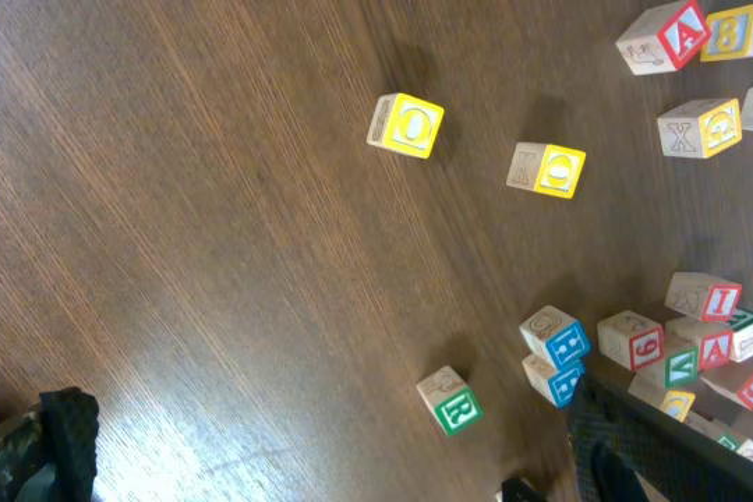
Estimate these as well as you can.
Gripper aimed at the yellow-faced cube near (406, 123), within 40 millimeters?

No.

How big is the sideways gap from the hand to the yellow cube near (738, 23), and which way? Tell me briefly.

Something like 275 millimeters right.

Forward distance along the gripper's axis, fingertips to the yellow cube near (738, 23)? Tell me briefly.

The yellow cube near (738, 23) is 261 millimeters ahead.

Along the gripper's pointing direction, would the yellow-faced cube near (406, 123) lie beyond a 300 millimeters advance?

No.

Measure how far the yellow cube near (738, 23) sits above or below the gripper's centerline in the wrist view. Tell me briefly.

Move 77 millimeters up.

